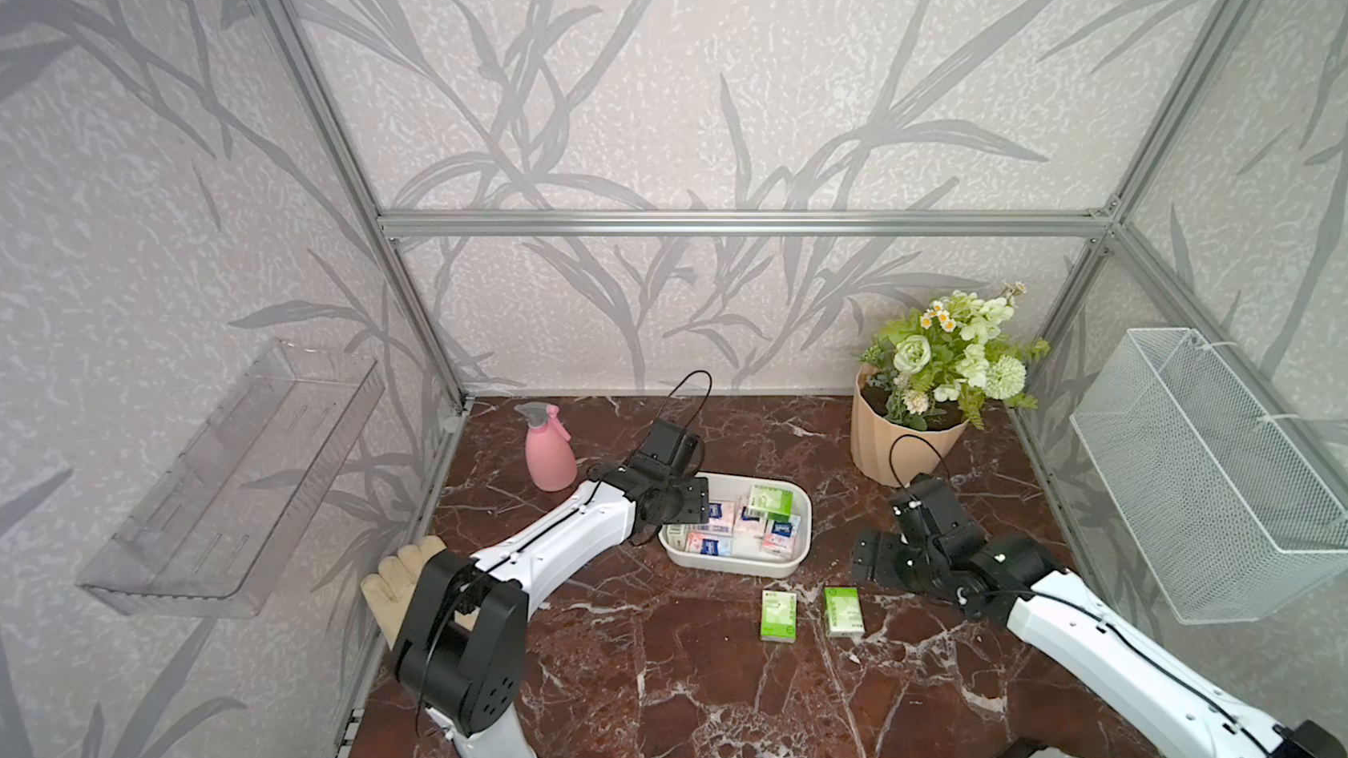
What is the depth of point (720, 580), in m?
0.964
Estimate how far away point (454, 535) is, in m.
1.020
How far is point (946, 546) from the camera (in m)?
0.595
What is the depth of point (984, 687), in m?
0.858
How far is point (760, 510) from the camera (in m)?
0.984
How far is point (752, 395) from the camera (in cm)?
123.5
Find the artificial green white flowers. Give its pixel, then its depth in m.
(929, 357), 0.897 m
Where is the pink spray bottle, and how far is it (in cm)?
(551, 464), 104.7 cm
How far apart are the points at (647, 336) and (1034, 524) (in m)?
0.788
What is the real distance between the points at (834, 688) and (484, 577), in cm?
57.1
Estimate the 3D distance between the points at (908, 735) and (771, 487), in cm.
41.8
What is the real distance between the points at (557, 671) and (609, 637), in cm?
8.8
